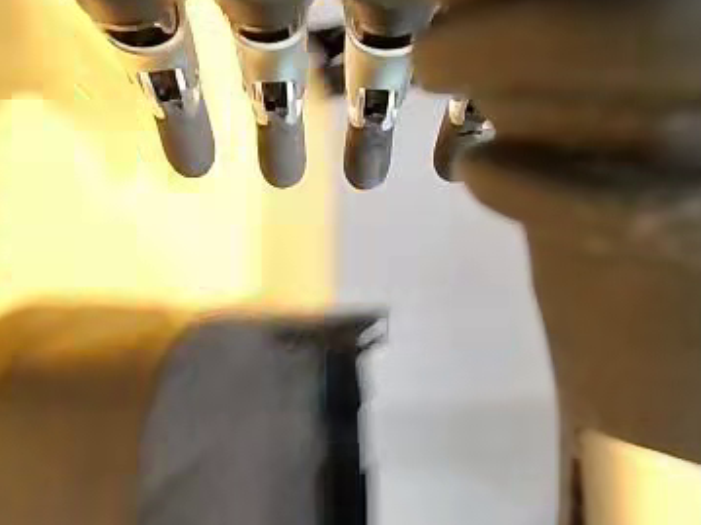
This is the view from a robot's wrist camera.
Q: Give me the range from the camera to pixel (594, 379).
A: ~5.7 centimetres
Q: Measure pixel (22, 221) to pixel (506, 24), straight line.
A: ~10.1 centimetres
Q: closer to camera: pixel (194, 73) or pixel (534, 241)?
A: Pixel (534, 241)
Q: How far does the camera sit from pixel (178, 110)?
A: ~14.1 centimetres
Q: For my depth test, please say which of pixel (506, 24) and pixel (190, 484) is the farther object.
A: Pixel (190, 484)
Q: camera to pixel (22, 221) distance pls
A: ~11.5 centimetres
